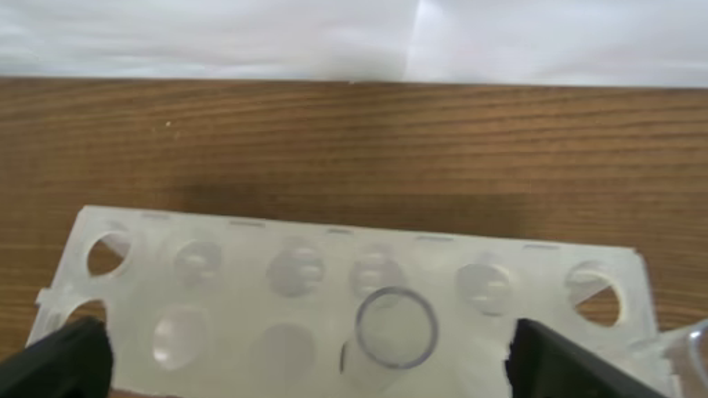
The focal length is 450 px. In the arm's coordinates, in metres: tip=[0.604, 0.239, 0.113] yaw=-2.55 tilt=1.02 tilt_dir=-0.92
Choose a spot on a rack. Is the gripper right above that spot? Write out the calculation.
Rack: at (284, 319)
Where the gripper would land: (318, 374)
Offset right in the image ≈ -0.011 m
Offset up in the image ≈ 0.014 m
Image right, in the arm's axes = (cos(yaw), sin(yaw)) = (cos(-2.55), sin(-2.55)) = (-0.830, -0.558)
Image up, in the arm's axes = (-sin(yaw), cos(yaw)) = (0.558, -0.830)
Move = offset right × image right + offset up × image up = -0.011 × (-0.830, -0.558) + 0.014 × (0.558, -0.830) = (0.017, -0.005) m
Goal = tip + move = (0.604, 0.239) + (0.017, -0.005) = (0.621, 0.234) m
Distance to move = √(0.017² + (-0.005)²) = 0.018 m
Lined up (within 0.02 m)? 0.018 < 0.02, so yes
